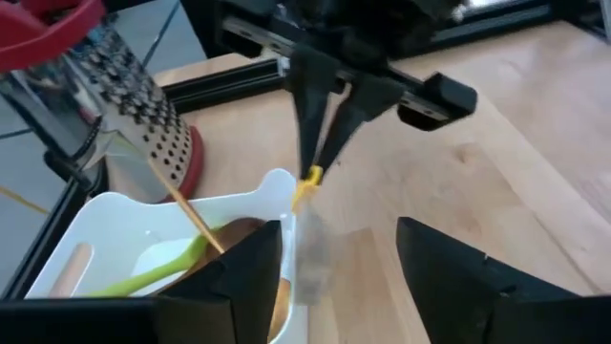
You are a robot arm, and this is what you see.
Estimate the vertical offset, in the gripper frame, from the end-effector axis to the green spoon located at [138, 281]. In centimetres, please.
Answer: down: 10.0 cm
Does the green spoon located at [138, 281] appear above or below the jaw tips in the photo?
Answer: below
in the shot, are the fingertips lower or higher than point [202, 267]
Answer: higher
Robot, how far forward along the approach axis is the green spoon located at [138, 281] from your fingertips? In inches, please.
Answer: 3.7 in
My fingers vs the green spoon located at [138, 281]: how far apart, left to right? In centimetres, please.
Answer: left: 13.9 cm
